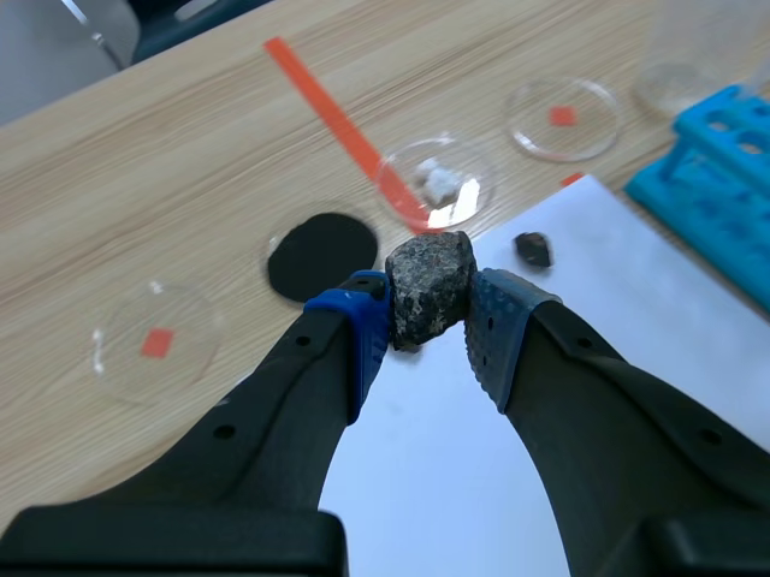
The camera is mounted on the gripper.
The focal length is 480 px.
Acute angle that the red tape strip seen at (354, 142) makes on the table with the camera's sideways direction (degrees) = 60 degrees
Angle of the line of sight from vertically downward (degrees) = 30 degrees
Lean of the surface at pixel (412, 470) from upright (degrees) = 90 degrees
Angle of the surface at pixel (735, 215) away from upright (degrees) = 87 degrees
